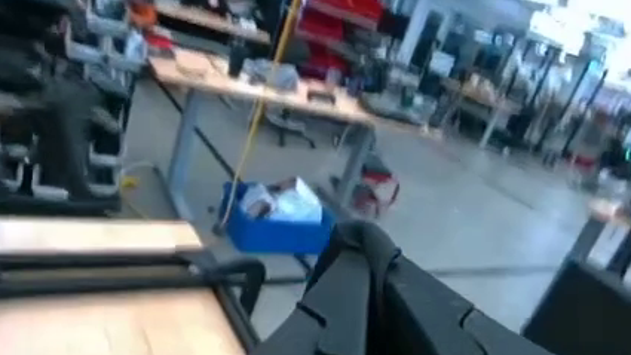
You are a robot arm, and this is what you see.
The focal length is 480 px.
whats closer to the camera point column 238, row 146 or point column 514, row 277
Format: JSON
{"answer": "point column 514, row 277"}
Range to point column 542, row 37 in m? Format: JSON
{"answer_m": 5.41}
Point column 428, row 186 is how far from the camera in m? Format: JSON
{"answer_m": 4.47}
